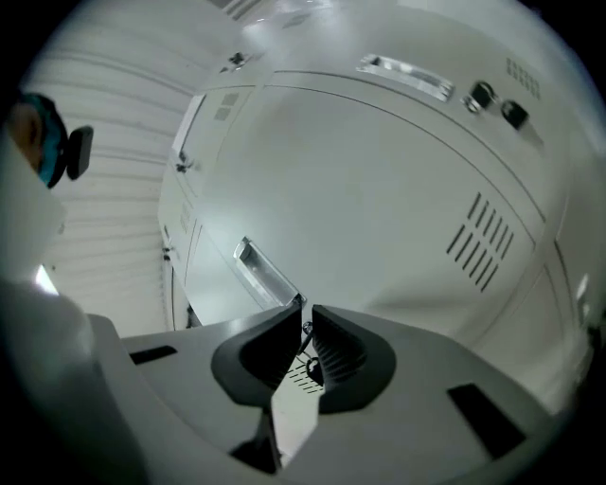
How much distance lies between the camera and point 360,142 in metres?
0.126

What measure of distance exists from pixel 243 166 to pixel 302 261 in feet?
0.561

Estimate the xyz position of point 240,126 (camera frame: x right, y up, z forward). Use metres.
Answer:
(-0.114, 0.196, 0.200)

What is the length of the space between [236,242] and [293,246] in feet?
0.352

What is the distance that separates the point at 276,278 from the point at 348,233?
11.2 cm

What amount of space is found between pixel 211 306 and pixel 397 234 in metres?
0.386

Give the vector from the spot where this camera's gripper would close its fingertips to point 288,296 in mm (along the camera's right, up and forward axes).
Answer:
(-15, -22, 73)

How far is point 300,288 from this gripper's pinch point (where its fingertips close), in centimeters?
6.5

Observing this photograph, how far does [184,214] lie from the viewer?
0.321 metres

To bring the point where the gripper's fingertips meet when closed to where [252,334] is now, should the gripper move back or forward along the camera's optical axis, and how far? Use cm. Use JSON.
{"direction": "back", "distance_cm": 4.8}

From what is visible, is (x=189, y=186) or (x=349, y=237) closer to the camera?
(x=349, y=237)

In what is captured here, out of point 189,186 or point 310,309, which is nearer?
point 310,309

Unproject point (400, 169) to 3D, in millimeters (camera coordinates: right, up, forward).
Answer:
(90, 66, 113)

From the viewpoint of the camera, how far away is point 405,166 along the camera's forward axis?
11.1cm

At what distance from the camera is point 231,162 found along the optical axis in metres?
0.213

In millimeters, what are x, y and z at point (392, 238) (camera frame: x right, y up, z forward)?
(82, 0, 123)

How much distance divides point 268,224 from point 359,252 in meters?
0.118

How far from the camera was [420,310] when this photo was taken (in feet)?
0.369

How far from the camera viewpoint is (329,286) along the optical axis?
0.155m

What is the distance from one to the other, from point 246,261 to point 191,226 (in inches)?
8.58

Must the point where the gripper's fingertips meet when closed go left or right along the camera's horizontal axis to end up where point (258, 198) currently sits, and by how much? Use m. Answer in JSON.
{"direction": "left", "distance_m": 0.057}

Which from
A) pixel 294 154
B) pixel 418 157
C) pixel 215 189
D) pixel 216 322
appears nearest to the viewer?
pixel 418 157

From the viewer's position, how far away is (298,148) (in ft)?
0.513

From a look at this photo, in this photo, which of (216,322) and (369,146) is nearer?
(369,146)

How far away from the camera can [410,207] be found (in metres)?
0.113

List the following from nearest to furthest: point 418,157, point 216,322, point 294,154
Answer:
point 418,157 → point 294,154 → point 216,322

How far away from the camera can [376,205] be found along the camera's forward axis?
0.417 ft
